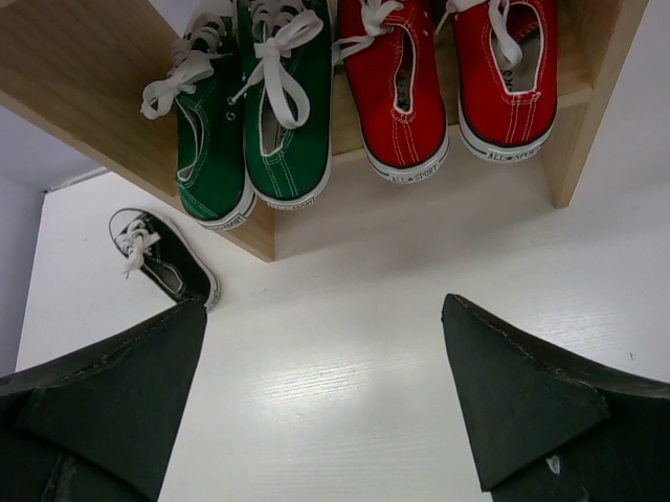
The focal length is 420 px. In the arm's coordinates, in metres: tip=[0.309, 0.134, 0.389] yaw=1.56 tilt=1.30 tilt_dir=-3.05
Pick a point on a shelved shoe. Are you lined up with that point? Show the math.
Shelved shoe: pixel (506, 37)
Spot straight below the gripper: (451, 391)
Error right in the picture ≈ 0.092 m
Error up in the picture ≈ 0.184 m
Picture right, in the arm's axes = (cos(yaw), sin(yaw)) = (cos(1.56), sin(1.56)) = (0.011, 1.000)
Picture up, in the arm's axes = (-sin(yaw), cos(yaw)) = (-1.000, 0.011)
Move = error right × picture right + error up × picture up = 0.092 × (0.011, 1.000) + 0.184 × (-1.000, 0.011) = (-0.183, 0.094) m
Target = tip + move = (0.309, 0.134) + (-0.183, 0.094) = (0.126, 0.228) m
Distance to move = √((-0.183)² + 0.094²) = 0.206 m
Lined up (within 0.02 m)? 0.206 ≥ 0.02, so no
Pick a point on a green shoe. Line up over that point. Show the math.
Green shoe: pixel (285, 37)
Spot straight below the gripper: (451, 391)
Error right in the picture ≈ -0.048 m
Error up in the picture ≈ 0.214 m
Picture right, in the arm's axes = (cos(yaw), sin(yaw)) = (cos(1.56), sin(1.56)) = (0.011, 1.000)
Picture up, in the arm's axes = (-sin(yaw), cos(yaw)) = (-1.000, 0.011)
Move = error right × picture right + error up × picture up = -0.048 × (0.011, 1.000) + 0.214 × (-1.000, 0.011) = (-0.215, -0.046) m
Target = tip + move = (0.309, 0.134) + (-0.215, -0.046) = (0.094, 0.088) m
Distance to move = √((-0.215)² + (-0.046)²) = 0.220 m
Lined up already (within 0.02 m)? 0.220 ≥ 0.02, so no
